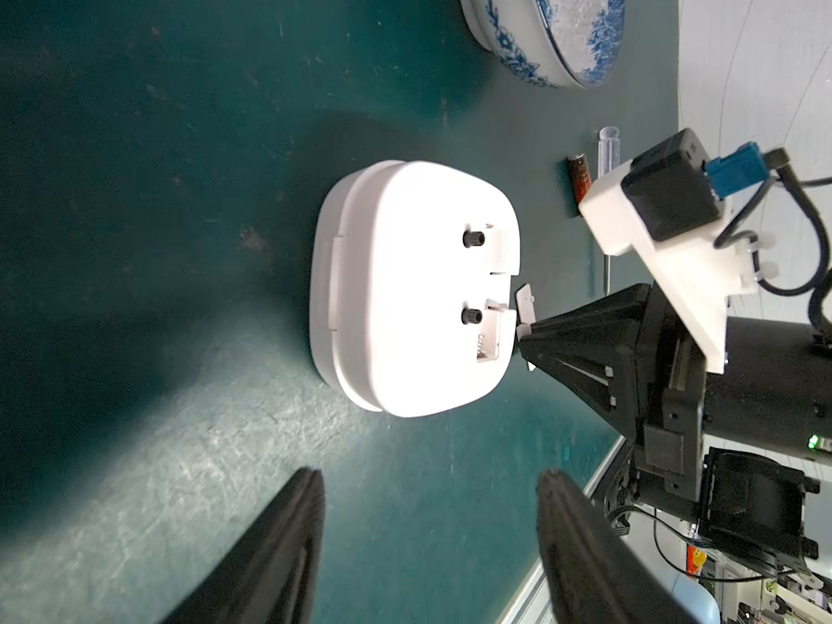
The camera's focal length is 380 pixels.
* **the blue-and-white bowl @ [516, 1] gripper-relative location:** Right: 0.034m, up: 0.113m and forward: 0.119m
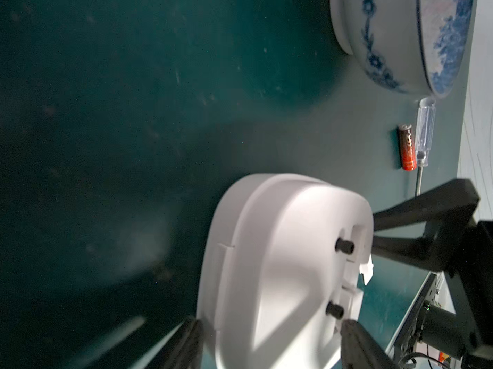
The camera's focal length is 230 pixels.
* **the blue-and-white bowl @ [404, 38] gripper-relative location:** Right: 0.056m, up: 0.102m and forward: 0.056m
